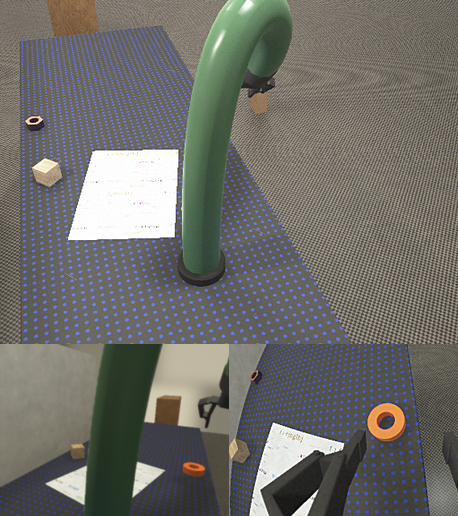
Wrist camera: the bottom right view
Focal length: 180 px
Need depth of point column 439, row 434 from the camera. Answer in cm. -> around 94.9 centimetres
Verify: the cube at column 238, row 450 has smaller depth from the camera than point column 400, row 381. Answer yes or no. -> no
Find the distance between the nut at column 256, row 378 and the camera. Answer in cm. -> around 52.3 centimetres
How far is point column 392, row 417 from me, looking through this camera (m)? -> around 0.315 metres
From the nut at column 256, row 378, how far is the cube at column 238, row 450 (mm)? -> around 229 millimetres
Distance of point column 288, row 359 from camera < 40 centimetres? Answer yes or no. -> no
